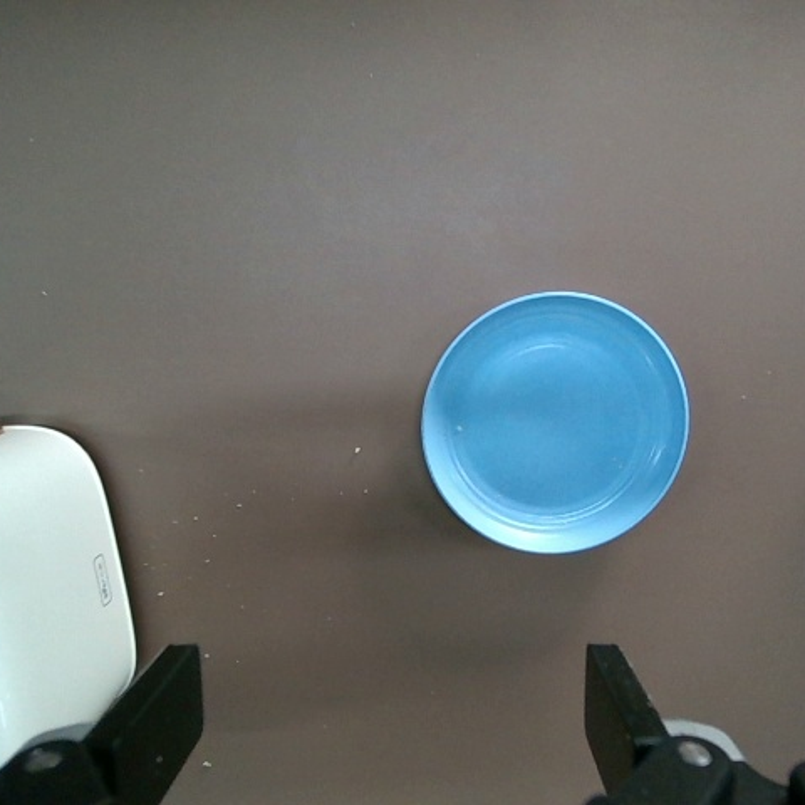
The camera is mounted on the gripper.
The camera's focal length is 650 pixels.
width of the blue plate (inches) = 8
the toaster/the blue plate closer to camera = toaster
